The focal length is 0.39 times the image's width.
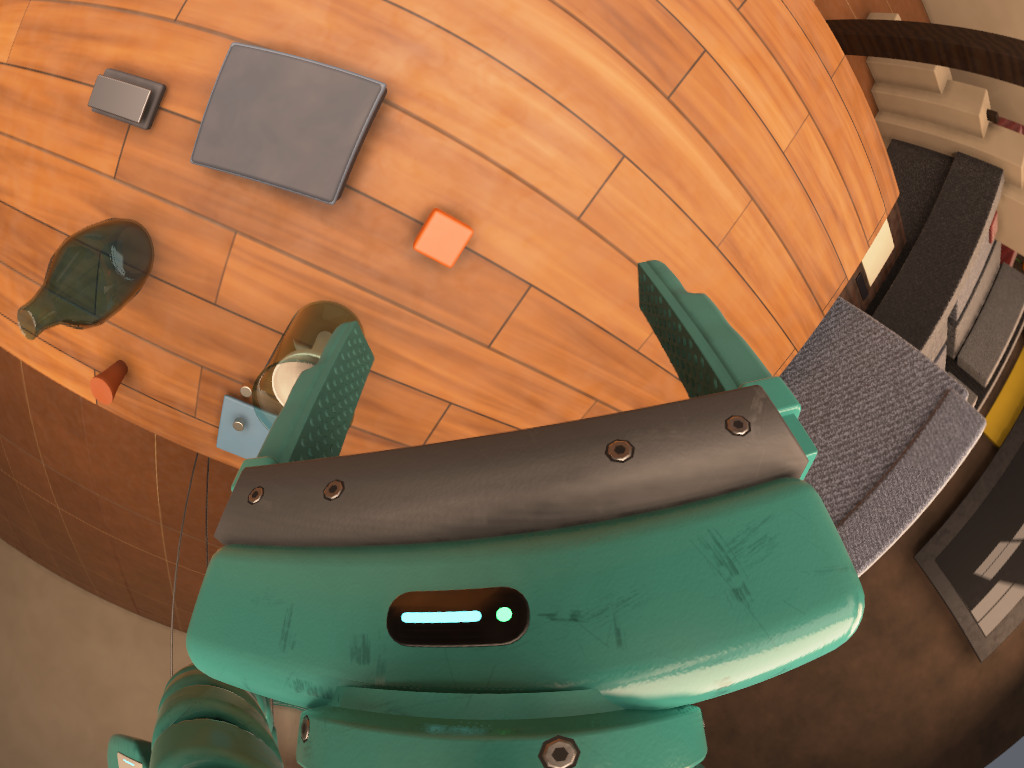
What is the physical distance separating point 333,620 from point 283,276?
407mm

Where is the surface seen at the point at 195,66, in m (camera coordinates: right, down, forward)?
(-0.306, -0.307, 0.204)

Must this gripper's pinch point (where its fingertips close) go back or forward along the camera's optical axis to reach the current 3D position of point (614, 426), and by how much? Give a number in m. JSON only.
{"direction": "back", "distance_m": 0.086}

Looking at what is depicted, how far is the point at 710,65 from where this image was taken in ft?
1.02

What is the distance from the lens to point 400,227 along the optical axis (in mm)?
364

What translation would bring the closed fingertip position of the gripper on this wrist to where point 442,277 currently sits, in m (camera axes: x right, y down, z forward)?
(-0.067, -0.084, 0.254)

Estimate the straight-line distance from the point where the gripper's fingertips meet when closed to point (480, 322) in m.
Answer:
0.30

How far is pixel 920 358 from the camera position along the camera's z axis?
1.414ft

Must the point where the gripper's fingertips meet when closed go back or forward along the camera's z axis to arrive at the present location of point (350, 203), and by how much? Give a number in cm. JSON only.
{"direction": "forward", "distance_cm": 18.7}

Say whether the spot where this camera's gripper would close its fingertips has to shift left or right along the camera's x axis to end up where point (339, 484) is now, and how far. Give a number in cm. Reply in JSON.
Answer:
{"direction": "left", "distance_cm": 2.5}

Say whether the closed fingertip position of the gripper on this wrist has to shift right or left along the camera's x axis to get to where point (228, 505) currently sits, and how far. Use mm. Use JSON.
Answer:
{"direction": "left", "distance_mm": 54}

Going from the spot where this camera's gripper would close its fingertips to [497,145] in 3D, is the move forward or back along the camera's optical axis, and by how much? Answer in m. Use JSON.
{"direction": "forward", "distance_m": 0.187}

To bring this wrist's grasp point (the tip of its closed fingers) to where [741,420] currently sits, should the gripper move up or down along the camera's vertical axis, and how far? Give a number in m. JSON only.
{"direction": "down", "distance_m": 0.034}

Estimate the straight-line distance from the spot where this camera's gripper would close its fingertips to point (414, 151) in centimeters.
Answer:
27.3

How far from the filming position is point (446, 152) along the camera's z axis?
331 mm

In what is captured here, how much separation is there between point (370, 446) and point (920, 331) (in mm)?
1710

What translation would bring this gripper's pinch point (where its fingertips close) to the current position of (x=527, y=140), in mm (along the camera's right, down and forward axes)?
(21, -211, 190)

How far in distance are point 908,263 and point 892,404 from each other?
111.7 cm

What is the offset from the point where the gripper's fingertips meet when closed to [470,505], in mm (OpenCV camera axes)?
(0, 47, -92)

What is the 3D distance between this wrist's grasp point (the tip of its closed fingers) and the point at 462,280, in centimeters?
27.8
